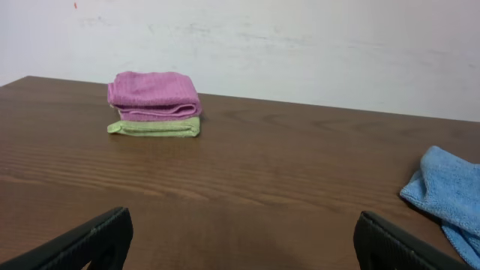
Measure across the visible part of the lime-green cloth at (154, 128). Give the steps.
Physical span ≈ 15.8 cm
Opposite edges: (107, 131), (199, 126)
Span in the image = √((199 − 107)² + (131 − 126)²) = 92 px
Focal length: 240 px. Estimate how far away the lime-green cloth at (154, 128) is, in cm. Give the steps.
Distance from the camera = focal length × physical span / span in the image = 240 × 15.8 / 92 = 41.2 cm
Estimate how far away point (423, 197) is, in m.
0.35
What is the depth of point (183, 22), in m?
0.55
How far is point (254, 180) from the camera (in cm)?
36.6
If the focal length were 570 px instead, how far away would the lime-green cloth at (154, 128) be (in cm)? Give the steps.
Distance from the camera = focal length × physical span / span in the image = 570 × 15.8 / 92 = 97.9 cm
